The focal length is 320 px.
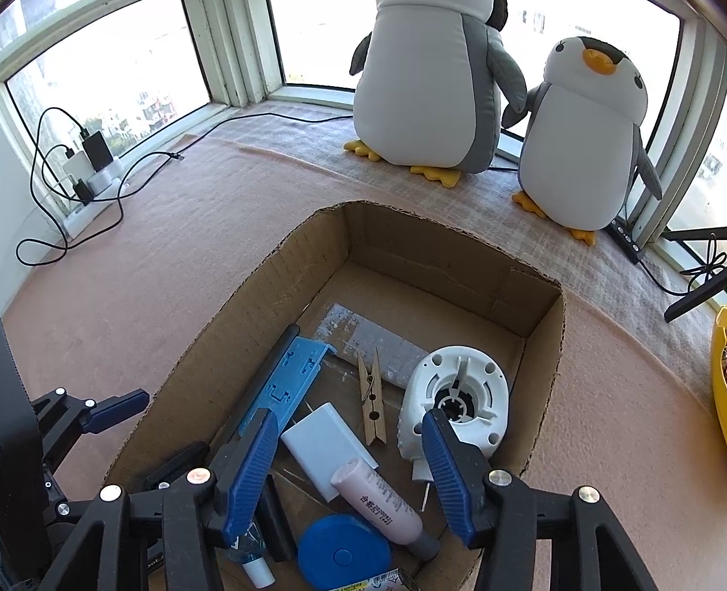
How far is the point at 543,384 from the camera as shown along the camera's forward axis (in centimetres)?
13.8

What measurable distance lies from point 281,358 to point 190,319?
102 mm

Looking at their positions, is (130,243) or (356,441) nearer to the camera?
(356,441)

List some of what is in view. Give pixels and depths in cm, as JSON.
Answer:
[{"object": "white charger block", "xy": [327, 447], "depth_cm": 15.4}]

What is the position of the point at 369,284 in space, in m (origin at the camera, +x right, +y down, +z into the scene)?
(0.005, -0.008, 0.244)

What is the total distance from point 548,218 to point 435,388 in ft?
0.879

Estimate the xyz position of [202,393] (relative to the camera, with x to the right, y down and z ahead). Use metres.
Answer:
(-0.096, 0.056, 0.164)

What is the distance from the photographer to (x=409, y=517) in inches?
4.93

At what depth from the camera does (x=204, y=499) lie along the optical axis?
0.060 m

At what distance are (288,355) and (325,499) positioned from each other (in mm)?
96

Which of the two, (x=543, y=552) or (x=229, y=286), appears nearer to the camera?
(x=543, y=552)

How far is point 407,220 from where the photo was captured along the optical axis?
20.4cm

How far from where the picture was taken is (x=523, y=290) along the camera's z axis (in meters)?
0.183

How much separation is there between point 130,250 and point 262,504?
33.2 centimetres

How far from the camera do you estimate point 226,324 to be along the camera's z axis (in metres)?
0.171

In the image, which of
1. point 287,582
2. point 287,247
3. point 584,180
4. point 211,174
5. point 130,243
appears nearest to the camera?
point 287,582

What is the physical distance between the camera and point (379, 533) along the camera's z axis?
0.129 m

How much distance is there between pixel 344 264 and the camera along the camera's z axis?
0.257 meters
